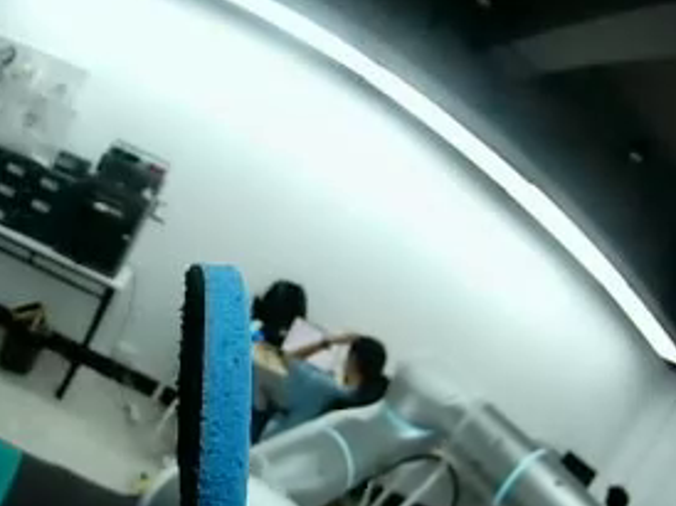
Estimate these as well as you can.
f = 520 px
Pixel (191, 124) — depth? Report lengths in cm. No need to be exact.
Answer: 301 cm
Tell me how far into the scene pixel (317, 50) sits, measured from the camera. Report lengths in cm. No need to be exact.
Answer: 319 cm
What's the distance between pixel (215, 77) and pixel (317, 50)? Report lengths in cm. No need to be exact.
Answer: 66 cm
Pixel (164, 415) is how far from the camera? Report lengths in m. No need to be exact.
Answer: 2.97 m
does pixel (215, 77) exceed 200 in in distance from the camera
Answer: no
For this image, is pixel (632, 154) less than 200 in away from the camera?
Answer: yes
